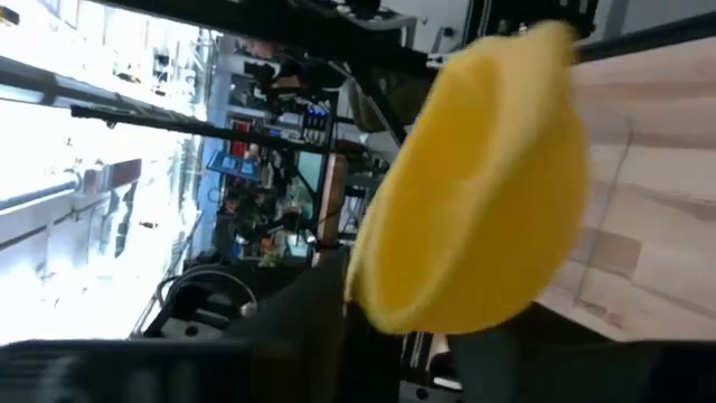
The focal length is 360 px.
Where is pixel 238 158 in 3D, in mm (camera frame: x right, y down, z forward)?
(-1068, -410, 3182)

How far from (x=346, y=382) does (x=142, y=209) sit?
205.55 inches

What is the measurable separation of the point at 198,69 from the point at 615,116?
4.48 meters

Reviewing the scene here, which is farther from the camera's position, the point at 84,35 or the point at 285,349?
the point at 84,35

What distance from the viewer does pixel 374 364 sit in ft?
0.56

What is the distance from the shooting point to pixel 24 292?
11.215 feet

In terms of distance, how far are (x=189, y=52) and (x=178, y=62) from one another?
170 millimetres

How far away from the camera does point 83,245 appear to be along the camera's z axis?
4183 millimetres

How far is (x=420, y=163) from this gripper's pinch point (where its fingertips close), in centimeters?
4.7

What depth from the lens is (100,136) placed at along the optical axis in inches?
166.05

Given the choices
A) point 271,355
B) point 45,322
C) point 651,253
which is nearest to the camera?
point 271,355

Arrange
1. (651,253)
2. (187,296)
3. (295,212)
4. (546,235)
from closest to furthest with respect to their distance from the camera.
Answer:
(546,235) < (187,296) < (651,253) < (295,212)

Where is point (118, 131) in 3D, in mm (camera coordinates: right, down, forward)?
(-2949, -894, 4368)

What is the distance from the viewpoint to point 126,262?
4.53 m

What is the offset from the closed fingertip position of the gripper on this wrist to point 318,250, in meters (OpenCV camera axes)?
(-0.213, 0.198, 1.641)

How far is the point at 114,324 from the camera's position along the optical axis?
173.44 inches

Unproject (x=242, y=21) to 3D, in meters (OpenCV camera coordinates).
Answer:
(-0.161, -0.250, 0.491)

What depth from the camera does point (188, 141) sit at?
479.0 cm

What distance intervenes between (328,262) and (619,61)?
17.45 inches

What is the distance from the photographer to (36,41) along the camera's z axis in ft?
9.76

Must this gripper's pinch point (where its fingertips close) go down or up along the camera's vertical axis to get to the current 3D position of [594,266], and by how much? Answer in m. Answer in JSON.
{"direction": "down", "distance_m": 0.047}

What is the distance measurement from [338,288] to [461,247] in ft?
0.11

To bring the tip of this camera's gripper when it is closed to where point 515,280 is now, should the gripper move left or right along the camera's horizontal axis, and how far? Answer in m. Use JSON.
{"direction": "right", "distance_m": 0.018}

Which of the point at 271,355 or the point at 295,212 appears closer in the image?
the point at 271,355

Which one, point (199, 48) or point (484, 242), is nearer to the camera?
point (484, 242)

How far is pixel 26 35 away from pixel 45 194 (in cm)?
149.7

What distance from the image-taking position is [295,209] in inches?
80.35
